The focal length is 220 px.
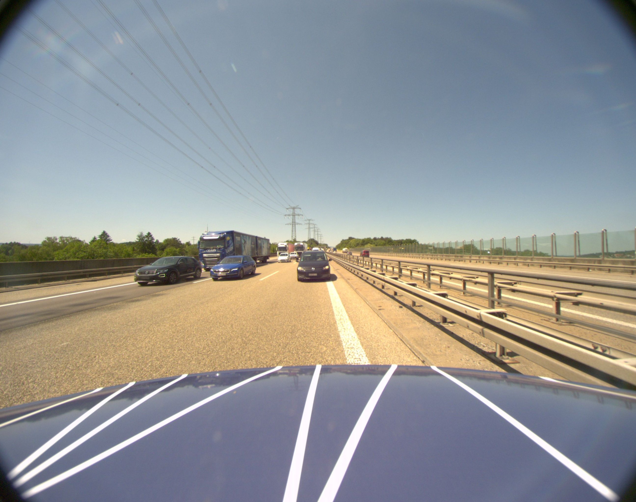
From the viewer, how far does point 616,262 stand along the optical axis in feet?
58.5

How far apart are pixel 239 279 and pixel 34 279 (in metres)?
10.9

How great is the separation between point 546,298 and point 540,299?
0.37 feet

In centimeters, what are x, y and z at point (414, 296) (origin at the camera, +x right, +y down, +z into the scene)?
(190, 87, 447)

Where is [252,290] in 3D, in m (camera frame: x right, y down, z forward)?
(-3.05, 1.68, 10.24)

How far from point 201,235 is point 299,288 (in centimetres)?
1479

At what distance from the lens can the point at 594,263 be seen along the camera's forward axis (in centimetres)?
1926

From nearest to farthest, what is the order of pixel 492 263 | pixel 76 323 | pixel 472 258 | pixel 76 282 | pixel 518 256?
1. pixel 76 323
2. pixel 76 282
3. pixel 518 256
4. pixel 492 263
5. pixel 472 258

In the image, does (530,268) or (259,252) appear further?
(259,252)

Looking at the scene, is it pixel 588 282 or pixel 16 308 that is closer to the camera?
pixel 16 308

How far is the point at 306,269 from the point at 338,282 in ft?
6.26

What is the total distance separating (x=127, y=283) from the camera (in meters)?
14.2

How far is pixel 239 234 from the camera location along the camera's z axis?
79.2ft

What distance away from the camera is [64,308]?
300 inches

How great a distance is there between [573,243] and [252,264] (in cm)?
2916

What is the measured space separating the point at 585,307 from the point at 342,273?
483 inches

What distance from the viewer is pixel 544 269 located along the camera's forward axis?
72.6 feet

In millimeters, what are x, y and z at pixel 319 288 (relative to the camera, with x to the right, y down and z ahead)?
(13, 1603, 10245)

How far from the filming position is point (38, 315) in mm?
6774

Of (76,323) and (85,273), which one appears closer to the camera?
(76,323)

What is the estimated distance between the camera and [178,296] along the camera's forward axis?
914 centimetres

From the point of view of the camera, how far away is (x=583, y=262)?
65.7 feet

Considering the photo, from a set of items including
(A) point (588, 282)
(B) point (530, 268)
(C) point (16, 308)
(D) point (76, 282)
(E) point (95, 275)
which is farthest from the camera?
(B) point (530, 268)
